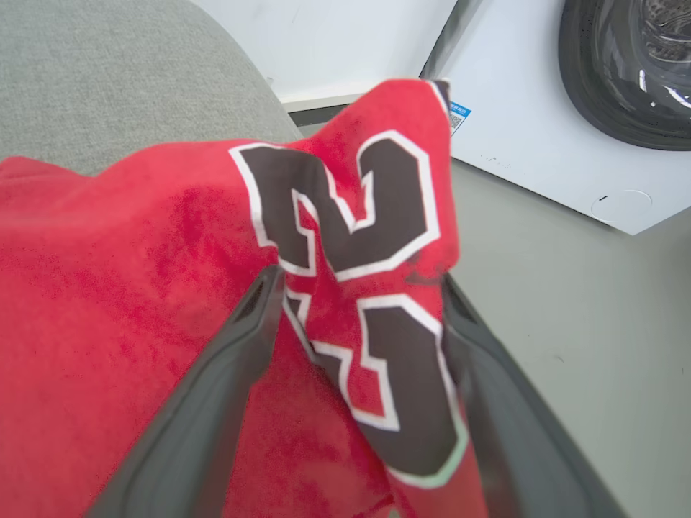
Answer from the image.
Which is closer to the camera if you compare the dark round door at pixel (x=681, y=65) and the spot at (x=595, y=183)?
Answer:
dark round door at pixel (x=681, y=65)
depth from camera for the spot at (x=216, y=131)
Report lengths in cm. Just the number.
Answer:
18.7
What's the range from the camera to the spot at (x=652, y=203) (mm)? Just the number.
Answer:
696
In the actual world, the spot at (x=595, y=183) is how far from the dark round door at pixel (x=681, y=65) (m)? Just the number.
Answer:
0.241
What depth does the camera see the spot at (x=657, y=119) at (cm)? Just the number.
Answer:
56.0
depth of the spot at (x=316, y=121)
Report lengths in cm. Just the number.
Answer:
71.0
